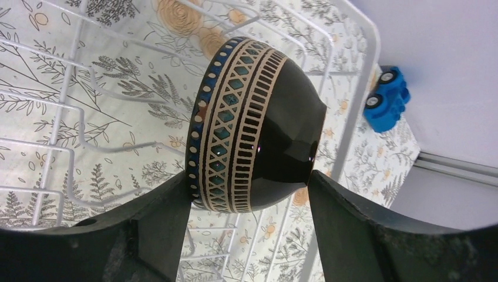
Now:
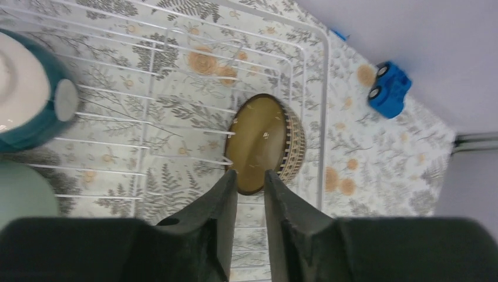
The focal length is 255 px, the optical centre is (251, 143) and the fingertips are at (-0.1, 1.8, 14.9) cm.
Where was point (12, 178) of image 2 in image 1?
out of view
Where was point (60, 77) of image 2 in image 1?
out of view
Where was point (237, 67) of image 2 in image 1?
[229, 32]
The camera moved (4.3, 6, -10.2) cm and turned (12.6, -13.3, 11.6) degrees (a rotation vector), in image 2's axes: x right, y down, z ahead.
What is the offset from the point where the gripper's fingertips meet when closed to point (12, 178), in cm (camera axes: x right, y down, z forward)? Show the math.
Same point in image 1: out of view, so can't triangulate
Depth: about 25.2 cm
Right of the camera: about -24.0 cm
Down from the camera: about 3.4 cm
From the fingertips = (right, down, depth) - fingertips = (-24.0, 3.4, 25.2) - (-0.1, 1.8, 14.9) = (-23.9, 1.6, 10.3) cm
Between the fingers? no
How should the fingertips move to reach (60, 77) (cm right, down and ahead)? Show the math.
Same point in image 1: out of view, so can't triangulate
Depth: about 24.3 cm
Right of the camera: about -18.5 cm
Down from the camera: about -6.4 cm
From the fingertips = (right, down, depth) - fingertips = (-18.5, -6.4, 24.3) - (-0.1, 1.8, 14.9) = (-18.4, -8.2, 9.4) cm
Between the fingers? no
